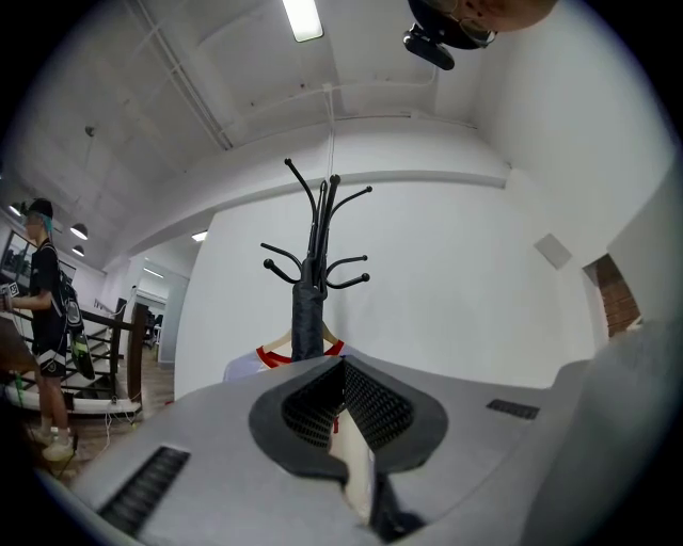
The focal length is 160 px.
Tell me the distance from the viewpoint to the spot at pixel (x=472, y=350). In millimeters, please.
About 526mm
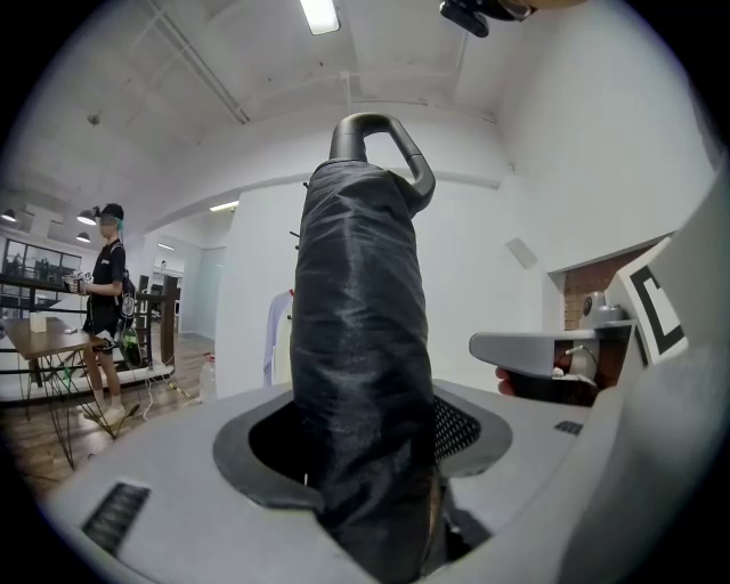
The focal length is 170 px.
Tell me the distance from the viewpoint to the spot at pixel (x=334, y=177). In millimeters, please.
About 81mm
